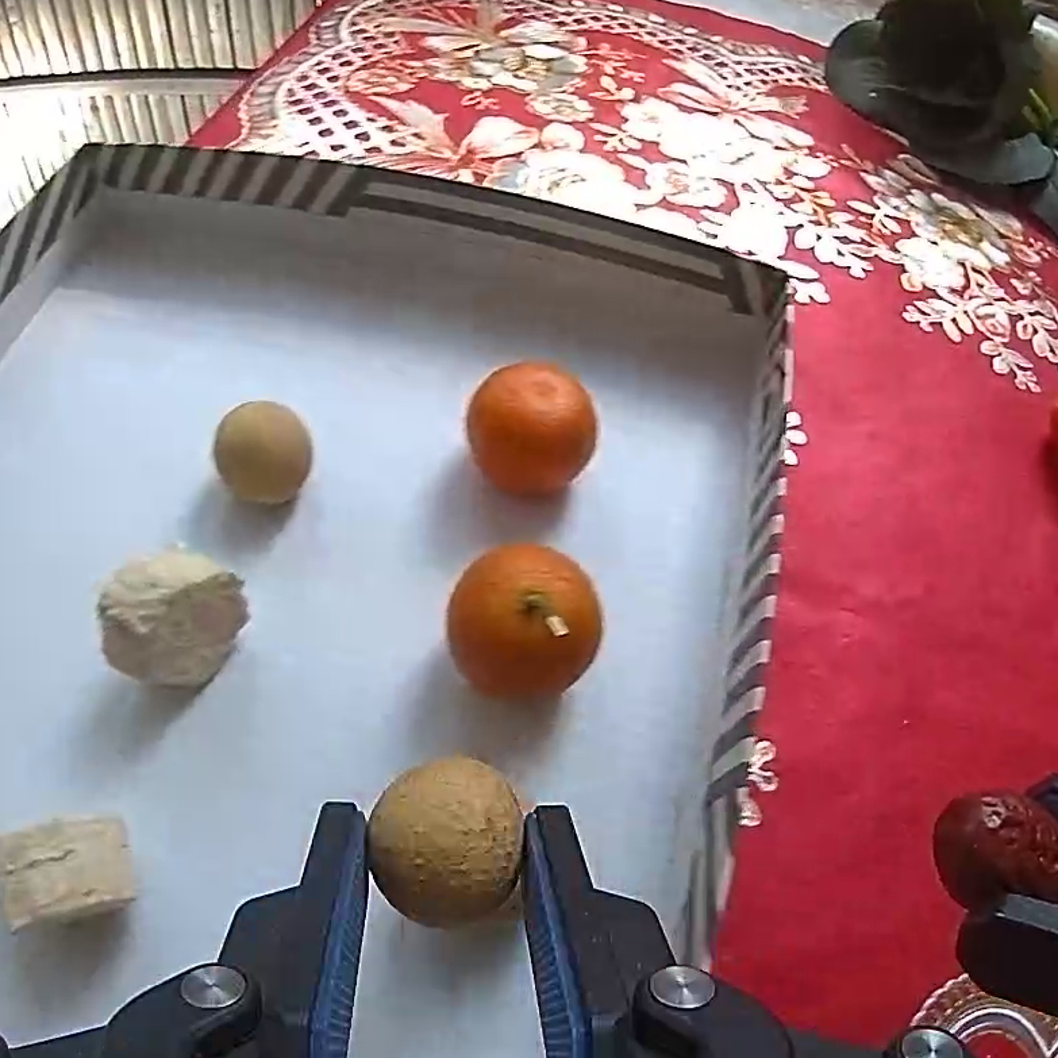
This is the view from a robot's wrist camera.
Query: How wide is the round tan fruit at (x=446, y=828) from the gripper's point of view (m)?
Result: About 0.021 m, judging by the image.
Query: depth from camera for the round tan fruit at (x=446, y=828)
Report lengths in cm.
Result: I'd say 11.2 cm.
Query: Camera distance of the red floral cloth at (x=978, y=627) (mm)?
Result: 197 mm or so.
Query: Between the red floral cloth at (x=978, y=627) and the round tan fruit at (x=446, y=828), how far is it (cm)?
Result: About 17.3 cm, straight-line.
